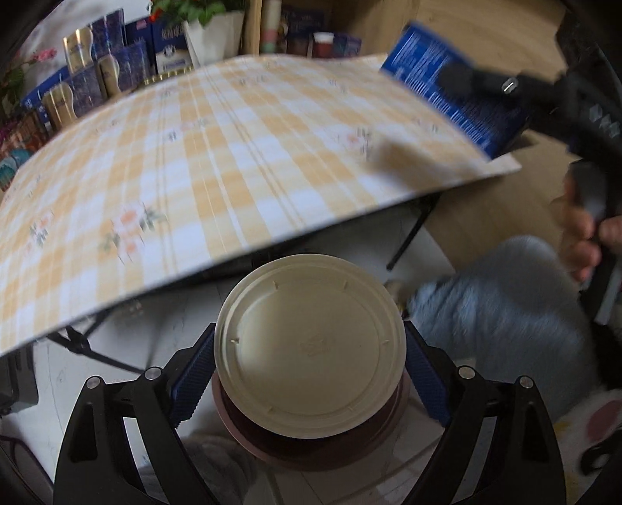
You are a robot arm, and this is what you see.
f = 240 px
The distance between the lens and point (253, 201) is 202 millimetres.
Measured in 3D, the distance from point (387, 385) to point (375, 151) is 266 millimetres.
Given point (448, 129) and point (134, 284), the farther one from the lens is point (448, 129).
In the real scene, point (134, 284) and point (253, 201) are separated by 123 millimetres, point to point.
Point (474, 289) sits 286 millimetres from the camera.
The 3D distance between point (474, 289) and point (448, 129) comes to 325 millimetres.
